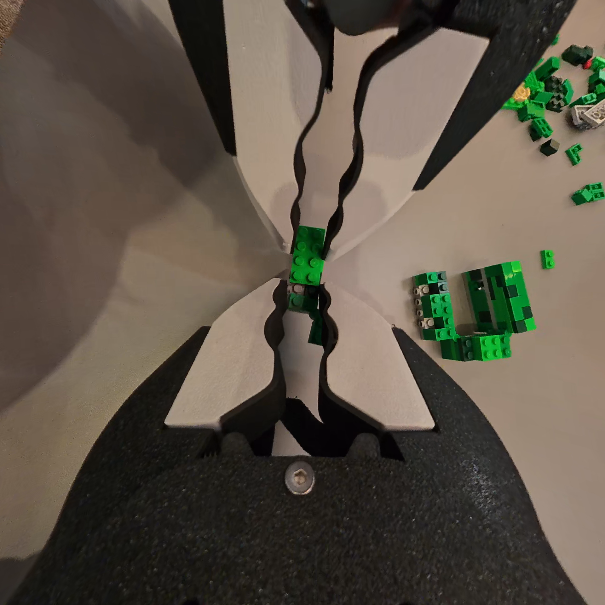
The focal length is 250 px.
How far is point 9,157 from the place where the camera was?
14.6cm

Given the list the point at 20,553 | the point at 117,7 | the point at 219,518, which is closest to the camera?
the point at 219,518

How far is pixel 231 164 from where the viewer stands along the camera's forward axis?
0.565 ft

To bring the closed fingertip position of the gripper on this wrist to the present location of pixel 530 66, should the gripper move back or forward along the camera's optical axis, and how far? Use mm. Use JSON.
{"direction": "back", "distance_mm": 79}

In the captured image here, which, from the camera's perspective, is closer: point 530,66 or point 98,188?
point 530,66

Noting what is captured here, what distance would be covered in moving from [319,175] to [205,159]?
79mm

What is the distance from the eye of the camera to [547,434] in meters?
0.205

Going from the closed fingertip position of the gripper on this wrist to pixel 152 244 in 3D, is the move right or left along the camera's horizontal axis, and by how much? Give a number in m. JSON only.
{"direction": "left", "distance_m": 0.094}

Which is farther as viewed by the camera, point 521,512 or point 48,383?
point 48,383

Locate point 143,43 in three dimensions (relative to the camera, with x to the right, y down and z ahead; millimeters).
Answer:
(-104, -170, 167)

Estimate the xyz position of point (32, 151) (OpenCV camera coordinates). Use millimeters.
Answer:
(-158, -88, 149)

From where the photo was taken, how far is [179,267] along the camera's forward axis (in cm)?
16.0

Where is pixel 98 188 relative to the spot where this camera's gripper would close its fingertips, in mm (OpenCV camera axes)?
(-124, -60, 11)

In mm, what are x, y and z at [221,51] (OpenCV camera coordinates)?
(-22, -68, 69)

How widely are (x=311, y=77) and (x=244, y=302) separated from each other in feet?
0.254

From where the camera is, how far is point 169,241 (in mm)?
160

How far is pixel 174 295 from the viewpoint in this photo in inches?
6.22

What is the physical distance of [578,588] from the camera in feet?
0.650

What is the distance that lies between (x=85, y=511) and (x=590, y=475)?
0.339 m

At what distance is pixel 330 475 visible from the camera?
0.163 ft

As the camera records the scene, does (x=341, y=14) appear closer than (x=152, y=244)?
Yes

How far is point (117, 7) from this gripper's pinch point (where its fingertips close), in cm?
22.0

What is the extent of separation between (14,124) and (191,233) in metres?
0.114

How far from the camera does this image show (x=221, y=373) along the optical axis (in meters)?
0.076

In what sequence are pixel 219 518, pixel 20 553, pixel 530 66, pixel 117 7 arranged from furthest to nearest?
1. pixel 117 7
2. pixel 20 553
3. pixel 530 66
4. pixel 219 518

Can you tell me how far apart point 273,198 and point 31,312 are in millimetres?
153

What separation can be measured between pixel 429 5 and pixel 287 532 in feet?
0.373
